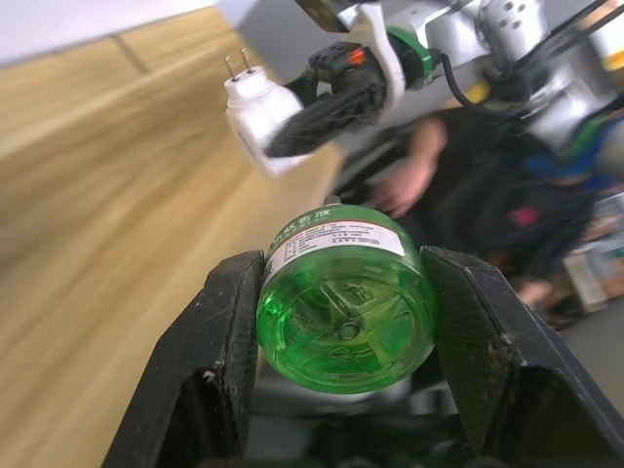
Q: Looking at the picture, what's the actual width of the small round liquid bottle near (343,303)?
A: It's about 1.5 inches across.
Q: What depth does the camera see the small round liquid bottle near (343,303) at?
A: I'd say 3.3 inches.
